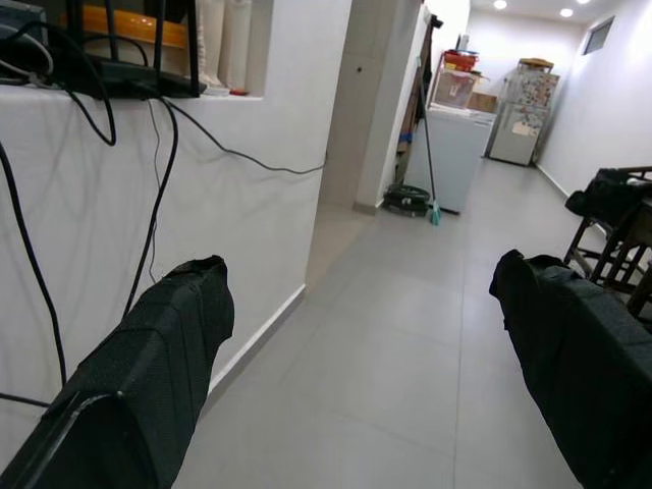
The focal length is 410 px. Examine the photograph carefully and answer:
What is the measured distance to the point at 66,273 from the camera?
55.7 centimetres

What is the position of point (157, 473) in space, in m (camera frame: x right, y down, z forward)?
(-0.028, 0.039, 0.068)

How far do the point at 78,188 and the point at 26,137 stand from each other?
97 millimetres

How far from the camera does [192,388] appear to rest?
0.265 ft

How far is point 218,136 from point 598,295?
81.2cm

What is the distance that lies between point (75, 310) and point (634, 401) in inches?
26.44

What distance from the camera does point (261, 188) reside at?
104.2cm

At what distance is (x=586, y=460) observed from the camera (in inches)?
2.85

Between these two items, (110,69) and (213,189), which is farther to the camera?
(213,189)

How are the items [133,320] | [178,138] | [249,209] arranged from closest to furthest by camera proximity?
[133,320], [178,138], [249,209]

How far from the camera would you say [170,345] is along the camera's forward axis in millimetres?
71

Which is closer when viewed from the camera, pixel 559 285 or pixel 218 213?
pixel 559 285

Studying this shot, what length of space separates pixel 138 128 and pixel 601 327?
64.1 centimetres

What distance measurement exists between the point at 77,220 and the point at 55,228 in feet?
0.112

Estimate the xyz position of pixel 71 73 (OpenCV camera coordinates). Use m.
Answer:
(-0.302, -0.195, 0.489)

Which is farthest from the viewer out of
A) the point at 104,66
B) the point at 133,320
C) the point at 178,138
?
the point at 178,138

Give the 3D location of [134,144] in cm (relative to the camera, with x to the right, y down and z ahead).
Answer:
(-28.0, -13.7, 60.1)

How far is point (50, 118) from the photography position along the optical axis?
47.0 centimetres

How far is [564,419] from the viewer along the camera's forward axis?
0.256 ft

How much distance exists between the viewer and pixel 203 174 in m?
0.802

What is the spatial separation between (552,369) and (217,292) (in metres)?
0.073

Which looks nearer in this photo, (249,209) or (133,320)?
(133,320)

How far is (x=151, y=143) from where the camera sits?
63.2 centimetres
